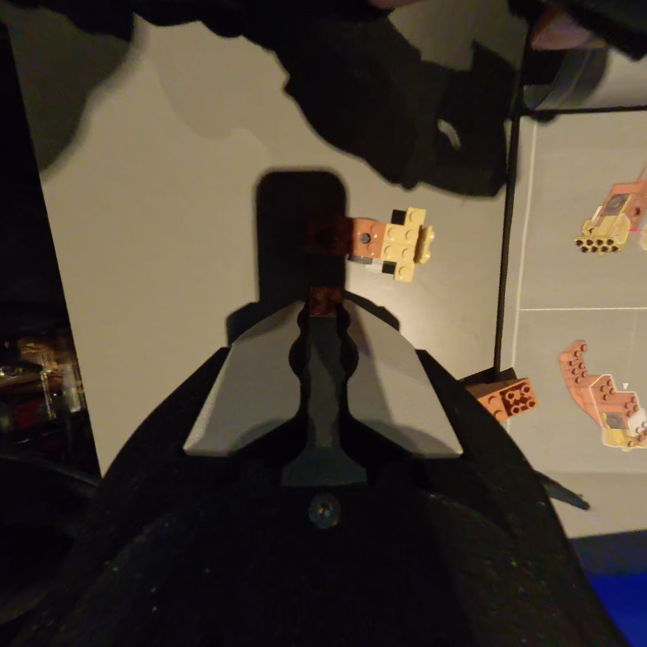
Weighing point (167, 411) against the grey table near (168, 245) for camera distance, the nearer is point (167, 411).
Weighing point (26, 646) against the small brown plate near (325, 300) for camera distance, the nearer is point (26, 646).
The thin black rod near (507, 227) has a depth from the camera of 13.7 centimetres.
